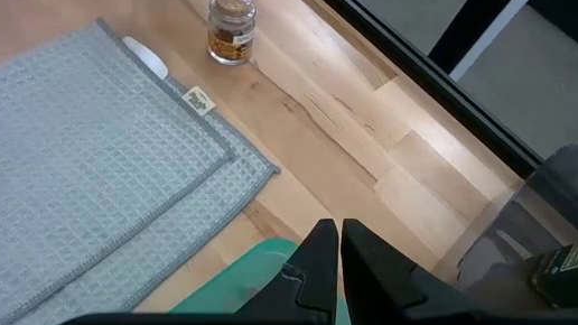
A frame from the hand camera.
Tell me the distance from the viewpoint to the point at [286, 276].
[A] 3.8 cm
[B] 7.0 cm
[B] 7.0 cm

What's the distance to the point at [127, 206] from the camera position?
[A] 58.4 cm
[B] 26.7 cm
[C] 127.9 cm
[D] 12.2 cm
[B] 26.7 cm

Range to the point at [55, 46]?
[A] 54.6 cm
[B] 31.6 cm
[B] 31.6 cm

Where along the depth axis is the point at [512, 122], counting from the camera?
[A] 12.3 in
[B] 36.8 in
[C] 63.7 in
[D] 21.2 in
[C] 63.7 in

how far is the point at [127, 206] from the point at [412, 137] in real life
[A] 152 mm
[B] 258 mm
[B] 258 mm

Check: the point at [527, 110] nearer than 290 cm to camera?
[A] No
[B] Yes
[B] Yes

